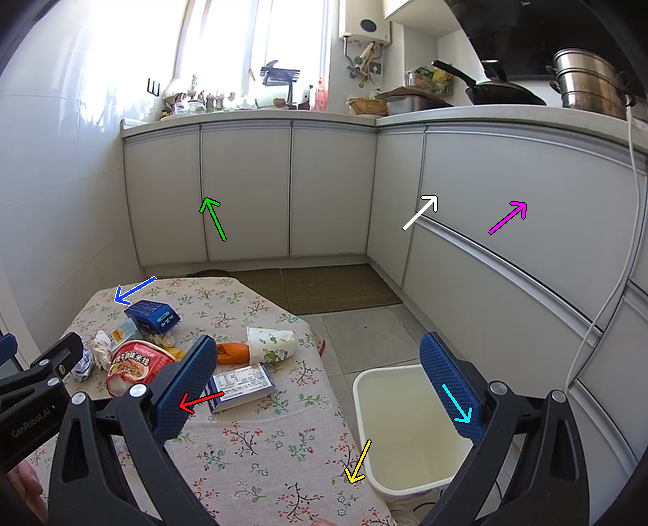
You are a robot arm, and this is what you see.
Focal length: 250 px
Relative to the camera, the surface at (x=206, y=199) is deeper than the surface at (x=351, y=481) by 31 inches.
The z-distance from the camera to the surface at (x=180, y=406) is 3 inches.
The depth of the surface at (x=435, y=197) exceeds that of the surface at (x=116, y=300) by 9 inches.
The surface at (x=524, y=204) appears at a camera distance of 16 inches.
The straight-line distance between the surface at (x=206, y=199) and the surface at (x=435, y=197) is 36 inches.
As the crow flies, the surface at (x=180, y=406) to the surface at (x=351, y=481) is 10 inches.
